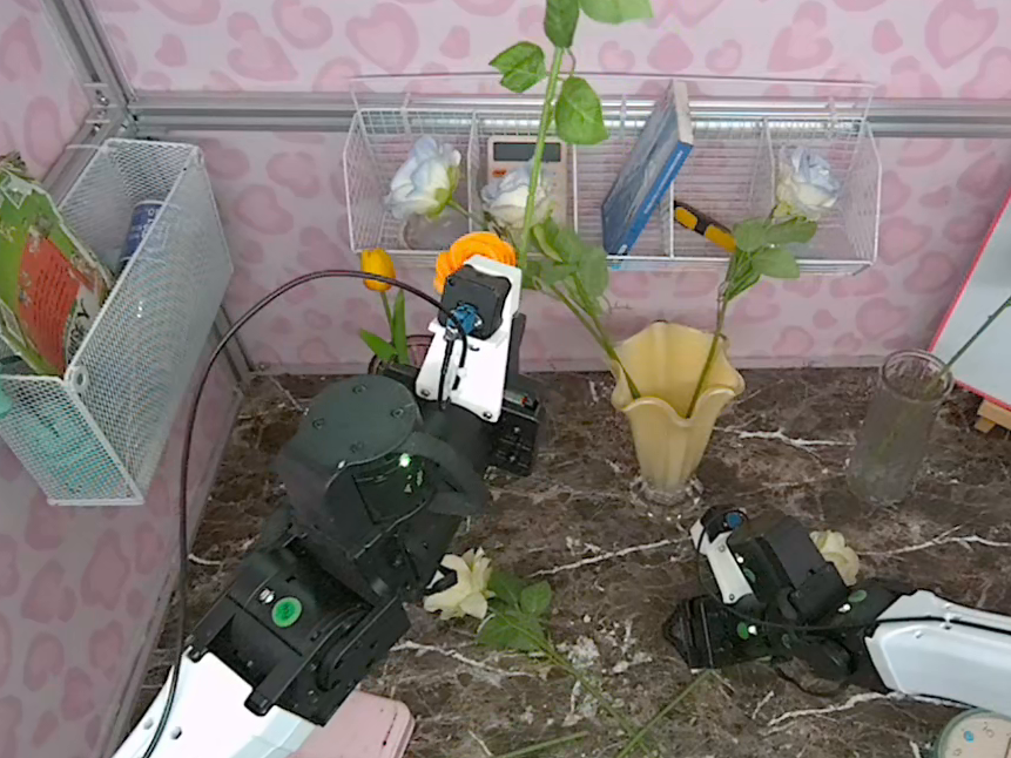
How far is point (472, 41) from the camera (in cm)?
93.5
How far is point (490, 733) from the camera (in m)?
0.905
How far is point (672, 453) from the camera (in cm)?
96.7
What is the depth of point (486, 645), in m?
0.968
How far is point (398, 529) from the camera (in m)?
0.456
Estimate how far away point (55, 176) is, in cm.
86.1
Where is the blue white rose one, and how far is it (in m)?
(424, 184), 0.806 m
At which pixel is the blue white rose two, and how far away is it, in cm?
(807, 184), 83.8 cm
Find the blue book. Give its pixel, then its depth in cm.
(644, 182), 91.1 cm
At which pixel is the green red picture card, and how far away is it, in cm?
(42, 283), 77.0 cm
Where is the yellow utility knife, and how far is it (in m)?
(692, 218), 0.999 m
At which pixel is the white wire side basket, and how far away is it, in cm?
(95, 433), 74.7 cm
